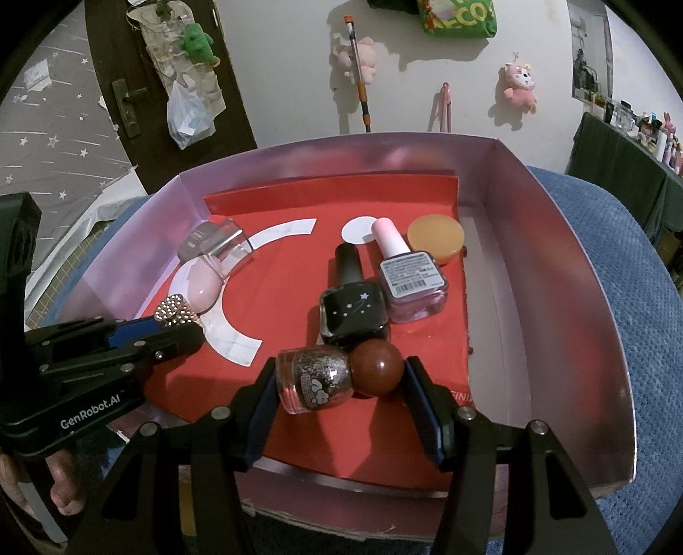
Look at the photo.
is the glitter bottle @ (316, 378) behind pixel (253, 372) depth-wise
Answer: no
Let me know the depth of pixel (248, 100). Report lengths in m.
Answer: 1.080
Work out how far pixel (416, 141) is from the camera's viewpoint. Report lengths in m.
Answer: 0.169
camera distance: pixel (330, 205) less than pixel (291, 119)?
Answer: yes
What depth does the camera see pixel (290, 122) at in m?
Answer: 1.182
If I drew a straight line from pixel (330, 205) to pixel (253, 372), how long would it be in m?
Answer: 0.156
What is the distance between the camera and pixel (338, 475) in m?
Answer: 0.096
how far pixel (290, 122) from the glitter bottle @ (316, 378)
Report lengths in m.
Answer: 1.486
